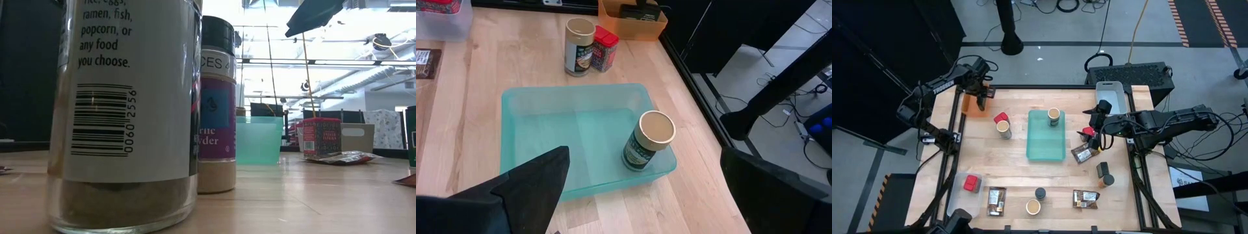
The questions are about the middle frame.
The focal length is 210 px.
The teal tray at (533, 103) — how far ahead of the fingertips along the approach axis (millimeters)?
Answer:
259
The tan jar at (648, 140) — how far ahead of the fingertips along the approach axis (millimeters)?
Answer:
173
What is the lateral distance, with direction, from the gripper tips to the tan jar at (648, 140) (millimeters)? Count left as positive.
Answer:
-21
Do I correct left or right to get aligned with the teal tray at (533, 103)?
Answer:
left
